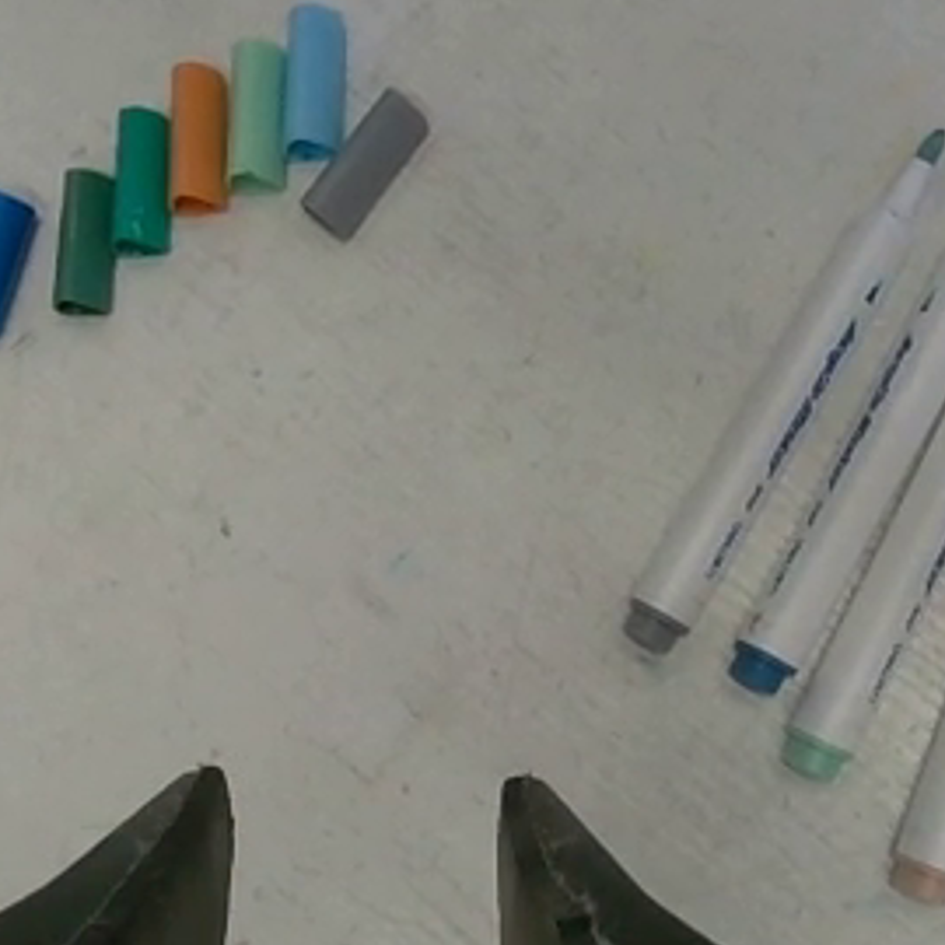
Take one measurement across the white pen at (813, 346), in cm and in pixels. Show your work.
Real size ≈ 11.3 cm
Endpoints: (639, 645), (939, 131)
Size in the image = √((939 - 639)² + (645 - 131)²) = 595 px
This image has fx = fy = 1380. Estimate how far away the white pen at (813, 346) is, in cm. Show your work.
Depth = focal length × real size / size in the image = 1380 × 11.3 / 595 = 26.2 cm
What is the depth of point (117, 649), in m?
0.304
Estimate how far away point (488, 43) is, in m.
0.288
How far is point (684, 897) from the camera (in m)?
0.270
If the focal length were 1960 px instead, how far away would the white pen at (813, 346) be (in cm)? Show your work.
Depth = focal length × real size / size in the image = 1960 × 11.3 / 595 = 37.2 cm
